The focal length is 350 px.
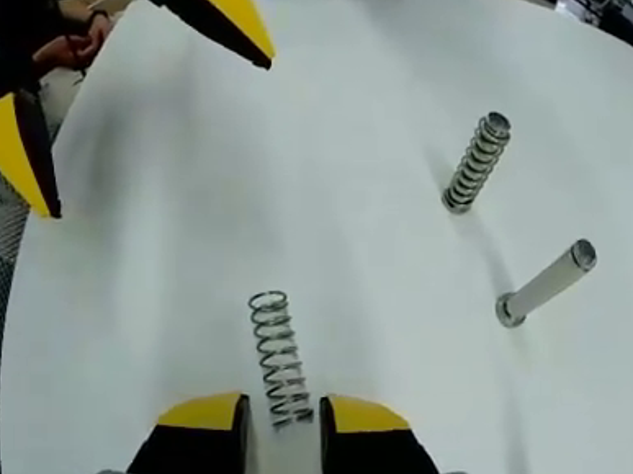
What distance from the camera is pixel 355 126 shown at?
0.204 m

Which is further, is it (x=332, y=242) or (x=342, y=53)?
(x=342, y=53)

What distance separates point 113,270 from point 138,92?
0.153 meters

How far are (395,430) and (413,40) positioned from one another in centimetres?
31.0

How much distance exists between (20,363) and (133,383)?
70 millimetres

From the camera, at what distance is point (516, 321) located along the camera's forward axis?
0.461 ft

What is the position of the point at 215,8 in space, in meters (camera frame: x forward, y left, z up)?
(0.103, 0.034, 0.084)

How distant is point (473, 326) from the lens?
14.2cm

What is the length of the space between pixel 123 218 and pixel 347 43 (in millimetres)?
225

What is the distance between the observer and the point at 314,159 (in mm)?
188

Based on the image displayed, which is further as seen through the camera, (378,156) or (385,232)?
(378,156)

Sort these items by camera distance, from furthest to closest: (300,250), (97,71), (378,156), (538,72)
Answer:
(538,72) > (97,71) > (378,156) > (300,250)

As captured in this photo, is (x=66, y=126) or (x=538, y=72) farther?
(x=538, y=72)

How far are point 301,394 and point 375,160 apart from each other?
0.127m

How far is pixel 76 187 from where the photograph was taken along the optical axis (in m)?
0.174

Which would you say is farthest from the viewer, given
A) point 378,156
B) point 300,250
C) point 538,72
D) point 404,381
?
point 538,72

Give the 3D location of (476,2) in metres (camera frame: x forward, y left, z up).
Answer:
(0.371, -0.238, 0.331)

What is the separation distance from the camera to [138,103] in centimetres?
21.5

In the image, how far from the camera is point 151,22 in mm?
298

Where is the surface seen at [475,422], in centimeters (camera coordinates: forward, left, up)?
(12.0, -6.9, -7.6)

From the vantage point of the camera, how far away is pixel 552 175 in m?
0.196

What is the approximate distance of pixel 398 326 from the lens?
14.1 centimetres

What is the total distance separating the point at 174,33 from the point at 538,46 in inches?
16.50
